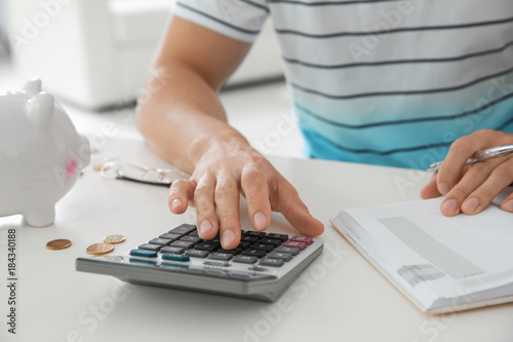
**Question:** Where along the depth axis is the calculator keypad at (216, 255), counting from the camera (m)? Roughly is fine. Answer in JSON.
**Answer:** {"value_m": 0.70}

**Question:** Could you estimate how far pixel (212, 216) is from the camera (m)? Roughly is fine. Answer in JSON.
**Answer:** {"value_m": 0.75}

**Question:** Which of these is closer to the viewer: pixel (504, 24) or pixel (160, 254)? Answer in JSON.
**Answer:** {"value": "pixel (160, 254)"}

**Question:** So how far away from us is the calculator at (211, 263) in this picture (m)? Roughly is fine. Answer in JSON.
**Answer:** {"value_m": 0.69}

